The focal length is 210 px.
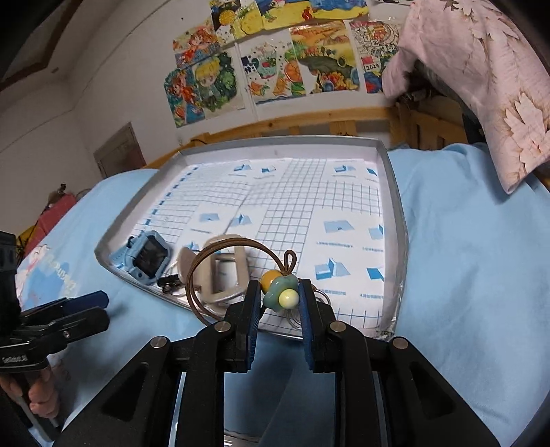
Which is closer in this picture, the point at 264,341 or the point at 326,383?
the point at 326,383

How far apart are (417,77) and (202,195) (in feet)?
2.085

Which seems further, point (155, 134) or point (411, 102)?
point (155, 134)

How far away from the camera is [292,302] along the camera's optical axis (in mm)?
108

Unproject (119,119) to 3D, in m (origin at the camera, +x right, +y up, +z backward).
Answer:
(-1.277, 0.908, -1.172)

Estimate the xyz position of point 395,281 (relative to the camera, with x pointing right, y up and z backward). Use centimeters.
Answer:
(7.8, -3.2, -12.1)

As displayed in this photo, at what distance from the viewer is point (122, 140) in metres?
1.297

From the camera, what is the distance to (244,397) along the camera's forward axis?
0.098 meters

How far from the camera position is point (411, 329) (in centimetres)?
9.8

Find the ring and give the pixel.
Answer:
(321,296)

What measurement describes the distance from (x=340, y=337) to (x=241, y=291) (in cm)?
8.1

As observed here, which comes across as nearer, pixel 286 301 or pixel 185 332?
pixel 286 301

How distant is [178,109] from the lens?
102.5cm

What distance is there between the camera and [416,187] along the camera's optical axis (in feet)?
0.577

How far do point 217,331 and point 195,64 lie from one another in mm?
1287

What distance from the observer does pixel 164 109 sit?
1046 mm

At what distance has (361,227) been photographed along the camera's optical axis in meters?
0.182

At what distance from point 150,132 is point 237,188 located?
140.7 cm
